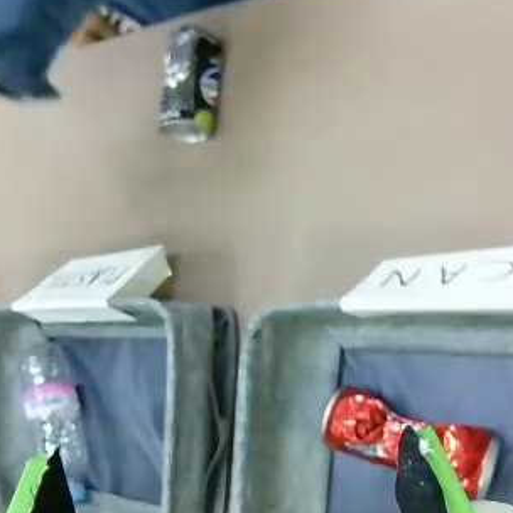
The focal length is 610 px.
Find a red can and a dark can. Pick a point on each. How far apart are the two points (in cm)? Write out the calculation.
Red can: pixel (361, 422), depth ≈ 42.8 cm
Dark can: pixel (193, 85), depth ≈ 57.7 cm
Difference across the image ≈ 32.8 cm
Depth difference = 57.7 - 42.8 = 14.9 cm
Straight-line distance = sqrt(difference across the image^2 + depth difference^2) = sqrt(32.8^2 + 14.9^2) = 36.0 cm
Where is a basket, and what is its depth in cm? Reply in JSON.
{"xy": [267, 456], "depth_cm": 45.9}
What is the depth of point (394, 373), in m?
0.465
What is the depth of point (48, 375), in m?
0.651
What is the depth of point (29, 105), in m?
0.767
